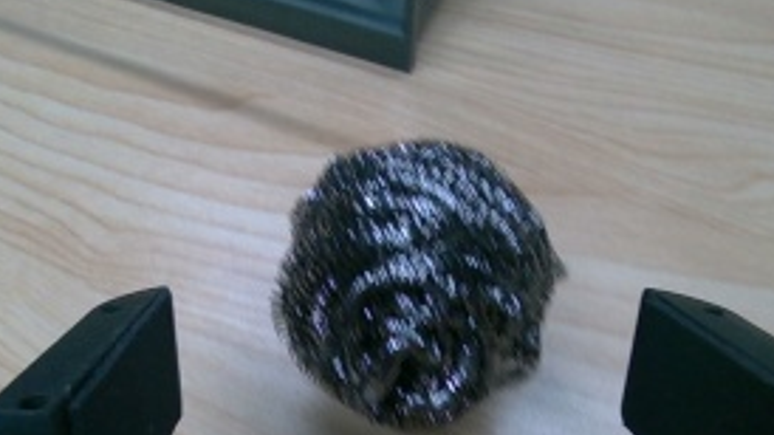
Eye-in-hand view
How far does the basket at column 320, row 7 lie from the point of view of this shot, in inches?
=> 8 inches
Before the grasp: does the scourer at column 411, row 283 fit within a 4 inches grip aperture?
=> yes
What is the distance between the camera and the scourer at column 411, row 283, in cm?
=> 11 centimeters
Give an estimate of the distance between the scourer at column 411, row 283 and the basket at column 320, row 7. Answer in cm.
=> 14 centimeters
